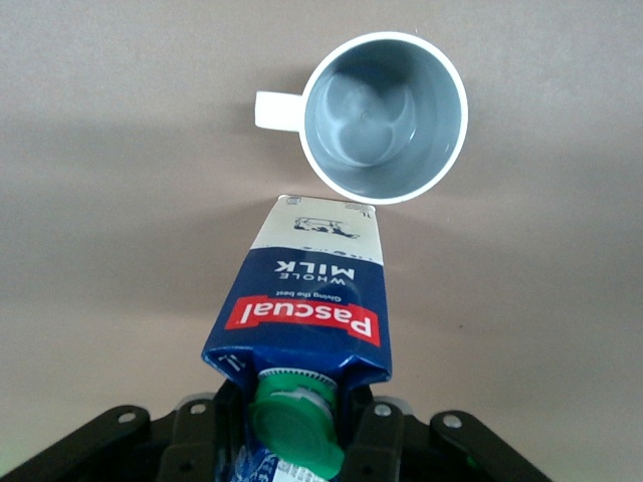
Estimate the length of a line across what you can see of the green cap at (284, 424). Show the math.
Real span ≈ 2.8 cm
Opposite edges: (250, 424), (333, 424)
Apparent span = 333 - 250 = 83 px
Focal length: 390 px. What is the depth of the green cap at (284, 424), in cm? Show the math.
Depth = focal length * real span / apparent span = 390 * 2.8 / 83 = 13.2 cm
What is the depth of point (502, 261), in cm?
31.7
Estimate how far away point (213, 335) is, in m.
0.137
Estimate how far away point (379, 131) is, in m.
0.282
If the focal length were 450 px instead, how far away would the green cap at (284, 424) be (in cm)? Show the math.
Depth = focal length * real span / apparent span = 450 * 2.8 / 83 = 15.2 cm
